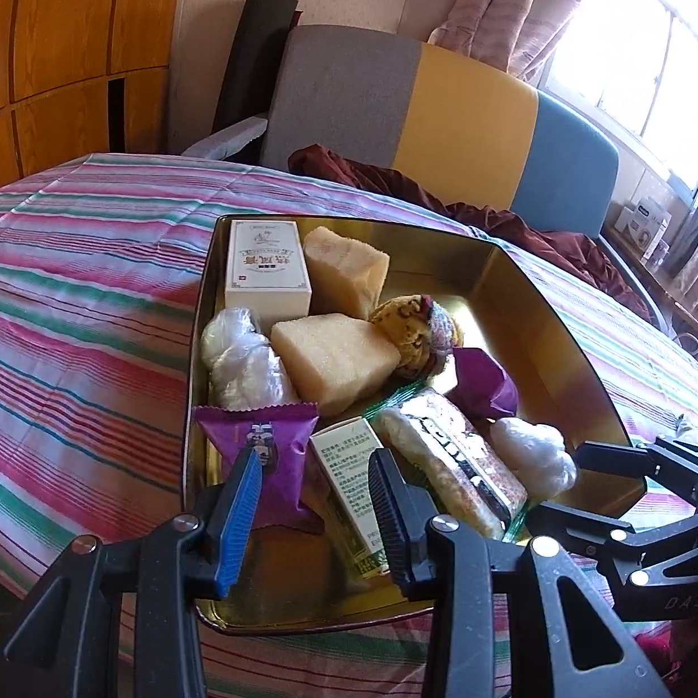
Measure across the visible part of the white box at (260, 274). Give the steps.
Real size: about 5.0 cm
Opposite edges: (225, 274), (308, 276)
Size in pixels = sqrt((308 - 225)^2 + (276 - 274)^2) = 83 px
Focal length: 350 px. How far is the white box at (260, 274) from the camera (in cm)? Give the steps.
Distance = focal length * real size / size in pixels = 350 * 5.0 / 83 = 21.1 cm
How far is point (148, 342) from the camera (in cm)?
22.3
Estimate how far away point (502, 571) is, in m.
0.062
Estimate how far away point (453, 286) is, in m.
0.325
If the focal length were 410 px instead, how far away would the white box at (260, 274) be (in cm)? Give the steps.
Distance = focal length * real size / size in pixels = 410 * 5.0 / 83 = 24.7 cm
